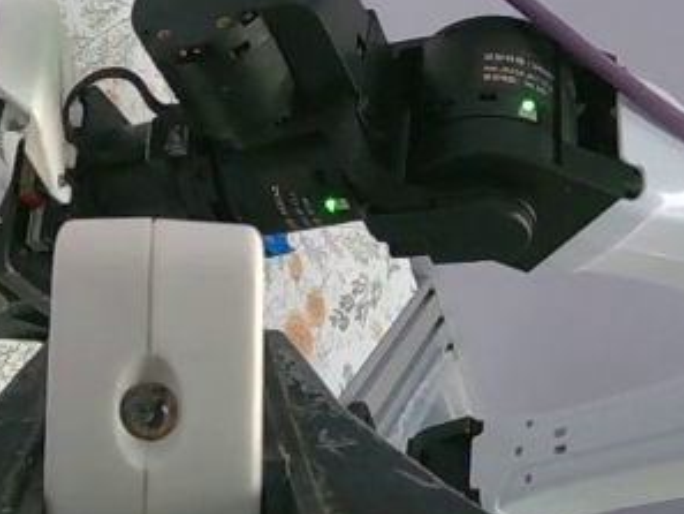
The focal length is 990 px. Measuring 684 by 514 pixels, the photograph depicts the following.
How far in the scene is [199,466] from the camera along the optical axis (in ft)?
0.294

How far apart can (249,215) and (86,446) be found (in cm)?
30.1

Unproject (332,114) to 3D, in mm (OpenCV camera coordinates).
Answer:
(-4, -49, 344)

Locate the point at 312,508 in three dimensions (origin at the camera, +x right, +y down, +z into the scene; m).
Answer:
(-0.003, 0.021, 0.085)

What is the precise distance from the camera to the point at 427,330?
37.67 inches

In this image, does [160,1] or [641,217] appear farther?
[641,217]

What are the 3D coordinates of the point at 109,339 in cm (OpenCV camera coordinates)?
(-2.2, 0.8, 9.0)

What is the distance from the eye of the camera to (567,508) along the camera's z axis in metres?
0.590

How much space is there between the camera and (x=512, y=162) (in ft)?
1.114

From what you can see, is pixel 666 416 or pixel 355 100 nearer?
pixel 355 100

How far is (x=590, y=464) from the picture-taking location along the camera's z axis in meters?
0.566

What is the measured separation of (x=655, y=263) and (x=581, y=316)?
57.9 cm

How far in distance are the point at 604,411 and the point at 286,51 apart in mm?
331

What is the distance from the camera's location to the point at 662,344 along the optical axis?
0.933m

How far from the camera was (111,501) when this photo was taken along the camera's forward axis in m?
0.089

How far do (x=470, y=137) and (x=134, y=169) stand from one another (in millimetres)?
135

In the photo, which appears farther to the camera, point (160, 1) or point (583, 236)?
point (583, 236)

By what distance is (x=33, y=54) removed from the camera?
34.2 cm

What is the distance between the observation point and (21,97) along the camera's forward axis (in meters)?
0.337

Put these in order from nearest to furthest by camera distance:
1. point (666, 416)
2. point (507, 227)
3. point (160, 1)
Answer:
point (160, 1)
point (507, 227)
point (666, 416)

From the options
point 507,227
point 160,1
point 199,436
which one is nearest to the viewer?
point 199,436

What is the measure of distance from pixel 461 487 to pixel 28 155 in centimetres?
37.3

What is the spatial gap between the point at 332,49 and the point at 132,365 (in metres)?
0.247
